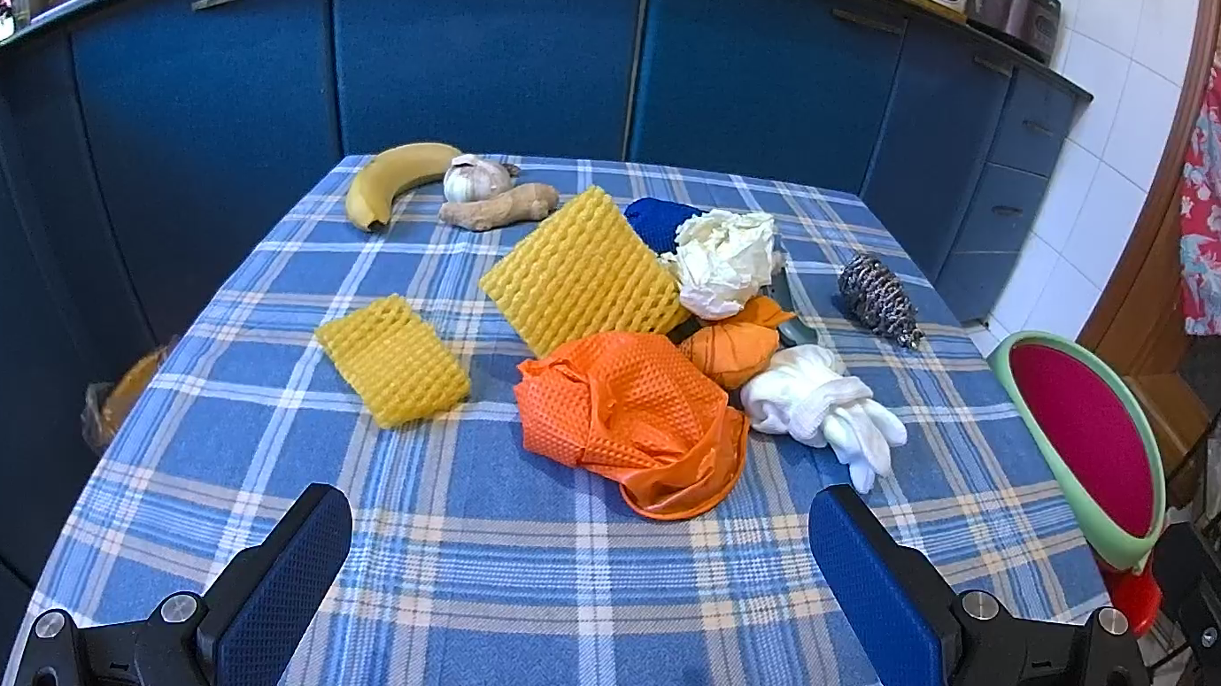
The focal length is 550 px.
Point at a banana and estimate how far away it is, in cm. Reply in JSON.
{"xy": [418, 163], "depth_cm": 44.2}
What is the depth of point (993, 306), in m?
1.29
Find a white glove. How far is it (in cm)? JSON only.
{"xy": [801, 398], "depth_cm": 24.4}
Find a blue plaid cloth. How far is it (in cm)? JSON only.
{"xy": [526, 678], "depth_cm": 16.3}
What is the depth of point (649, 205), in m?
0.33
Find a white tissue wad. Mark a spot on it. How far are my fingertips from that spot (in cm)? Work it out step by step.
Where the fingertips would meet: pixel (584, 472), depth ≈ 13.1 cm
White tissue wad: pixel (722, 250), depth ≈ 26.3 cm
Ahead = object depth - fingertip depth = 26.3 - 13.1 = 13.2 cm
Right of the fingertips ≈ 6.8 cm
Down from the fingertips ≈ -7.4 cm
Straight-line distance = √(ahead² + right² + down²) = √(13.2² + 6.8² + (-7.4)²) = 16.6 cm
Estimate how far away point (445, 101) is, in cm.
61.7
